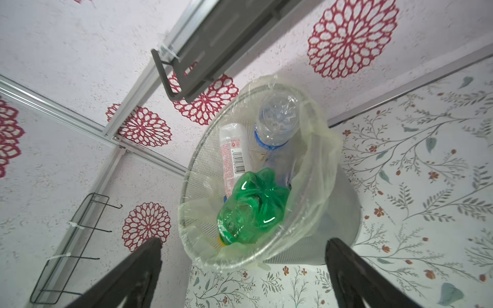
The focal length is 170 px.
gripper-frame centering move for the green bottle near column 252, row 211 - 0.3 in right, 2.3 in down
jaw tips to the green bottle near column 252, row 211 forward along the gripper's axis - 3.4 in
